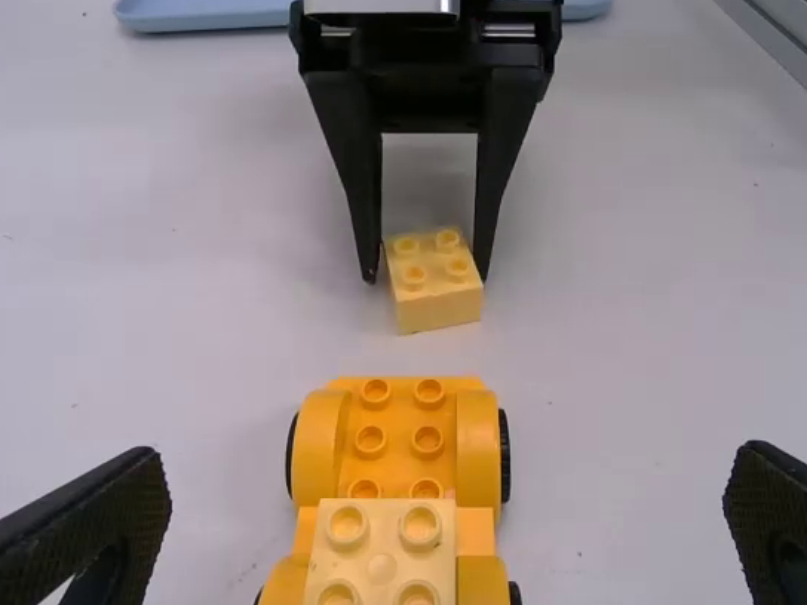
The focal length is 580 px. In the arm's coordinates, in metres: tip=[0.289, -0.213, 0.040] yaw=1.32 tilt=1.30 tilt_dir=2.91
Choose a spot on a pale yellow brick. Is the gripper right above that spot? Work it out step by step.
Pale yellow brick: pixel (381, 567)
Where the gripper would land: (463, 573)
Gap right in the image ≈ -0.017 m
Gap up in the image ≈ 0.002 m
Image right, in the arm's axes = (cos(yaw), sin(yaw)) = (cos(1.32), sin(1.32)) = (0.248, 0.969)
Image up, in the arm's axes = (-sin(yaw), cos(yaw)) = (-0.969, 0.248)
Move = gap right · image right + gap up · image up = -0.017 · (0.248, 0.969) + 0.002 · (-0.969, 0.248) = (-0.006, -0.016) m
Target = tip + move = (0.289, -0.213) + (-0.006, -0.016) = (0.283, -0.229) m
Length of the move = √((-0.006)² + (-0.016)²) = 0.017 m
Lined up (within 0.02 m)? 0.017 < 0.02, so yes
